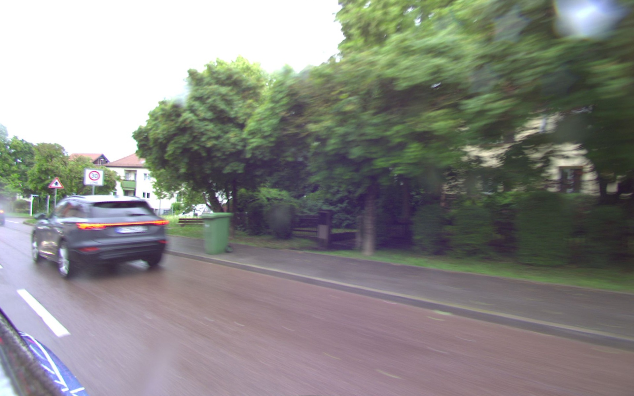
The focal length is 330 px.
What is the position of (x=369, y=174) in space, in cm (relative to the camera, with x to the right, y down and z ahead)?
(142, -54, 822)

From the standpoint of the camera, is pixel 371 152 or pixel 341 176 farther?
pixel 341 176

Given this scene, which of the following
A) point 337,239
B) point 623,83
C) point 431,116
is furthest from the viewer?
point 337,239

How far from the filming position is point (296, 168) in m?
10.8

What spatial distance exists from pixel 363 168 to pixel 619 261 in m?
6.12

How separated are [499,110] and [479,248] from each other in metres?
4.64

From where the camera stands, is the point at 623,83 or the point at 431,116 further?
the point at 431,116

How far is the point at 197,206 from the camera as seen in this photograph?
27564 mm

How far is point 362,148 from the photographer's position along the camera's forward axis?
287 inches

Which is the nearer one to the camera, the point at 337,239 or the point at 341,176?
the point at 341,176

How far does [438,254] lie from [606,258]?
11.6ft

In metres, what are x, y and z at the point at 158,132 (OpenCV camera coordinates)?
(-4.49, -1.82, 9.62)

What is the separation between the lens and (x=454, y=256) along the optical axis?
8741 millimetres

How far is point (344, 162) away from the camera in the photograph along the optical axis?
8.26 m

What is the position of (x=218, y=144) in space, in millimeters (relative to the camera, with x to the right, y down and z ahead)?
(-2699, -1466, 9481)

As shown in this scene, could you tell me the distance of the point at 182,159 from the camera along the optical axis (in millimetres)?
9533

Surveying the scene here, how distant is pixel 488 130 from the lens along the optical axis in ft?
18.0

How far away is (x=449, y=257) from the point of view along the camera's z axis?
28.7ft

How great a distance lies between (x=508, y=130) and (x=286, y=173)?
655cm

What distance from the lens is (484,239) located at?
813cm

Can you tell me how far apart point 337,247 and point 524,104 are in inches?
358

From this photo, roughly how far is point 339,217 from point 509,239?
832cm

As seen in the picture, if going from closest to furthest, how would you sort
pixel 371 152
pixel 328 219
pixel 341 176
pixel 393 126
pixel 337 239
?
pixel 393 126 → pixel 371 152 → pixel 341 176 → pixel 328 219 → pixel 337 239
